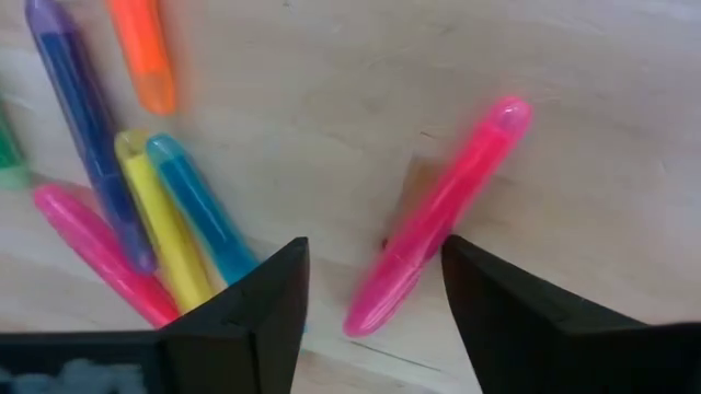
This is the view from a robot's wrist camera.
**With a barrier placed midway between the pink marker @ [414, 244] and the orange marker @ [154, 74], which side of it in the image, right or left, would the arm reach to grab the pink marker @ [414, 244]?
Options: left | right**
right

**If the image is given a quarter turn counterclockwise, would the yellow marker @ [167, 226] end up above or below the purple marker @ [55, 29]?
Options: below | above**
above

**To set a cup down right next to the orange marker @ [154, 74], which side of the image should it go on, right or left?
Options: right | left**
left

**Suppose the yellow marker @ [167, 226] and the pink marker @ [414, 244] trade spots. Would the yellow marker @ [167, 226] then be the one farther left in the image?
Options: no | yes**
no

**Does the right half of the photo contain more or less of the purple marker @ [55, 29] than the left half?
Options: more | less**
less

